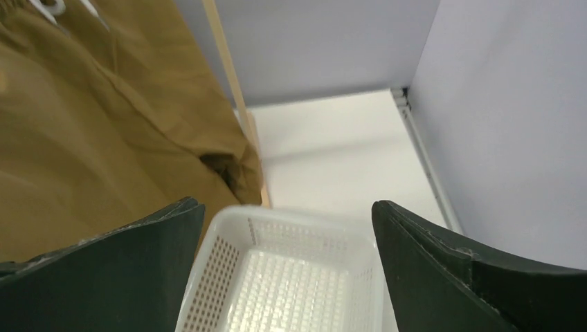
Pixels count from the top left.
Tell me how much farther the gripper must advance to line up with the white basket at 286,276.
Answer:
4.1 in or so.
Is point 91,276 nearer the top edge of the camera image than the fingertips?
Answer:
No.
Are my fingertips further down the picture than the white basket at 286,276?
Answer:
No.
